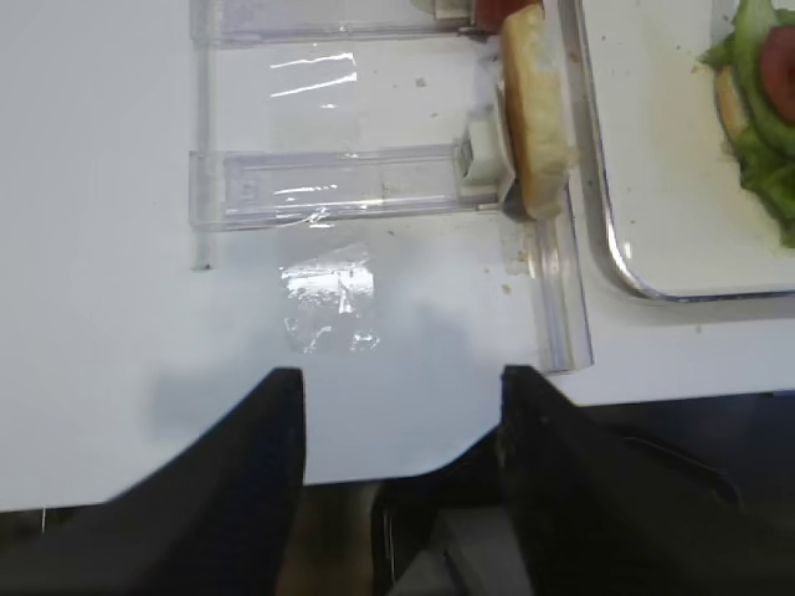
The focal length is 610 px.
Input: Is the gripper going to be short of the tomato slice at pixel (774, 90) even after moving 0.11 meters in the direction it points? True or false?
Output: true
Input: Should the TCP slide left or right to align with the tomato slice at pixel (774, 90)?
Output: right
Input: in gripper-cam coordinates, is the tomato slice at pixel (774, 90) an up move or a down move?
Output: up
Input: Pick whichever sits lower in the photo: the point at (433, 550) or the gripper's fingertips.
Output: the point at (433, 550)
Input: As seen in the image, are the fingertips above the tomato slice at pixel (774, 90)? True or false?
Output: false
